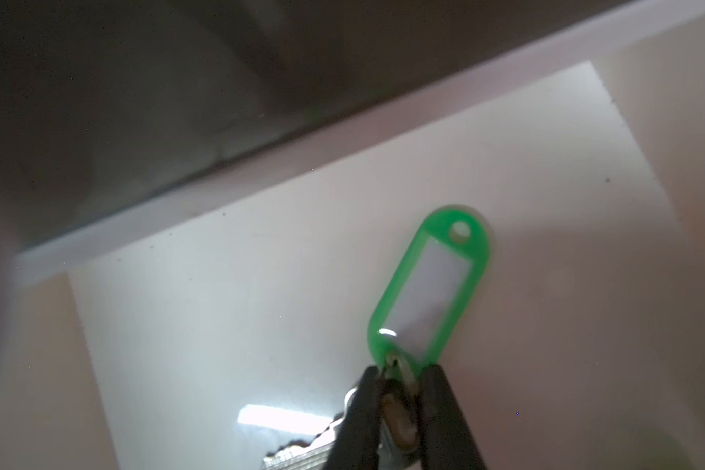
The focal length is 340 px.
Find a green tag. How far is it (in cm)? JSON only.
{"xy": [397, 320], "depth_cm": 12.6}
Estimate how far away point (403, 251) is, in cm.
13.0
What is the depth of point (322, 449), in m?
0.10
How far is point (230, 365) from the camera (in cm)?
10.8
